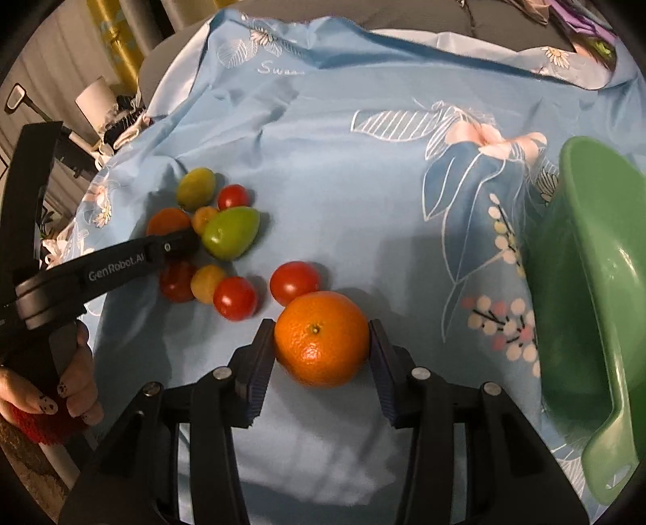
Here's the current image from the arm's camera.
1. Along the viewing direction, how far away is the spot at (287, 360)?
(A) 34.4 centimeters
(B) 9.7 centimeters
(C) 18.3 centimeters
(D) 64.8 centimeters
(B)
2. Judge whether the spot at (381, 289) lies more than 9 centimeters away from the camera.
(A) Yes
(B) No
(A)
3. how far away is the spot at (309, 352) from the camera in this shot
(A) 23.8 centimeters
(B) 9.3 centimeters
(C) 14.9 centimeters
(B)
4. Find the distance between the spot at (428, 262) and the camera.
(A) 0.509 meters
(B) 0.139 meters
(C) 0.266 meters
(B)
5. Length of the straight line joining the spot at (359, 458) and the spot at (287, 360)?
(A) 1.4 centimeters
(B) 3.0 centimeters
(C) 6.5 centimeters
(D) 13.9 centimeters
(C)
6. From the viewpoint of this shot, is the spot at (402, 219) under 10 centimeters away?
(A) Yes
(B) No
(B)
